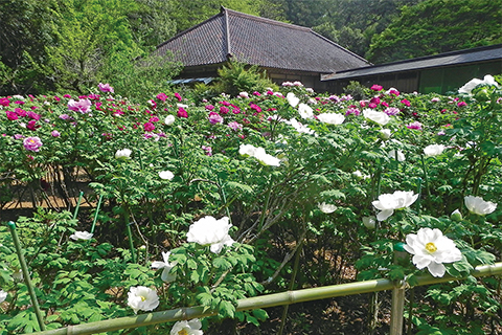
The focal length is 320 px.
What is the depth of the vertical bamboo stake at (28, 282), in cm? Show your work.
Endpoints: (10, 220), (42, 331)
Real size ≈ 29.7 cm
Size in pixels = √((42 - 10)² + (331 - 220)²) = 116 px
Depth = focal length · real size / size in pixels = 320 · 29.7 / 116 = 81.9 cm
